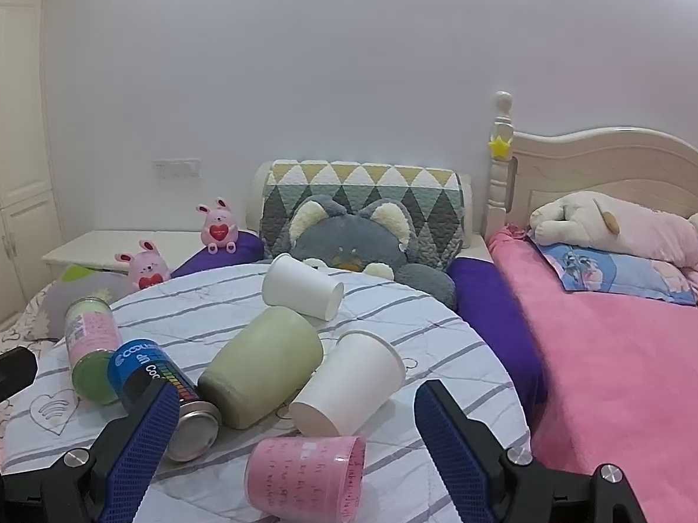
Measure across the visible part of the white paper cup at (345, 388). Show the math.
Actual size ≈ 5.9 cm
Opposite edges: (317, 368), (375, 411)
Size in pixels = √((375 - 317)² + (411 - 368)²) = 72 px
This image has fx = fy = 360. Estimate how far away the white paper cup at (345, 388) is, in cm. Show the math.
Distance = focal length · actual size / size in pixels = 360 · 5.9 / 72 = 29.5 cm
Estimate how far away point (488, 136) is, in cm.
104.5
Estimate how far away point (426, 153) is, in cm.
114.8
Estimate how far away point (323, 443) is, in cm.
21.2
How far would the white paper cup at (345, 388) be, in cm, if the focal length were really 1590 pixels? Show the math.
Distance = focal length · actual size / size in pixels = 1590 · 5.9 / 72 = 130.3 cm
